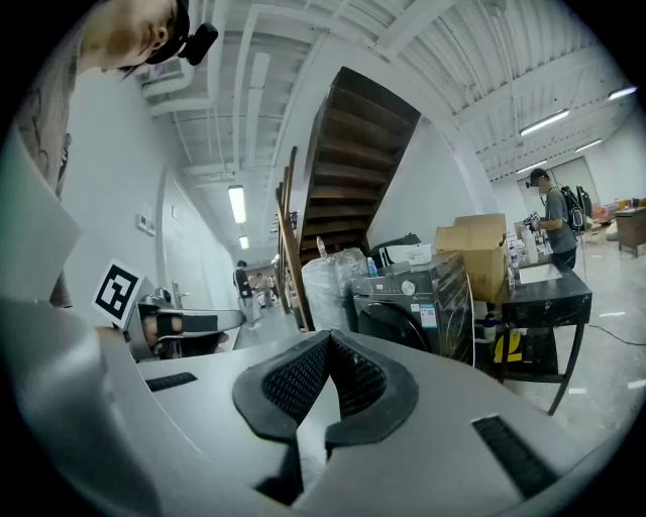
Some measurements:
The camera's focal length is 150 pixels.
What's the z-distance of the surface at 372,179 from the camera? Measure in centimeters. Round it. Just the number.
181

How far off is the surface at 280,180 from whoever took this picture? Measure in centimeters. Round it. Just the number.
199

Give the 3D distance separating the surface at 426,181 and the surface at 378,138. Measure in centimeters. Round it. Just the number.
80

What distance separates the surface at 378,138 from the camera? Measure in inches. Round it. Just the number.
57

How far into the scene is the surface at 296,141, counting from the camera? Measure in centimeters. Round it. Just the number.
138

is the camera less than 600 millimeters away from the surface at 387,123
No.

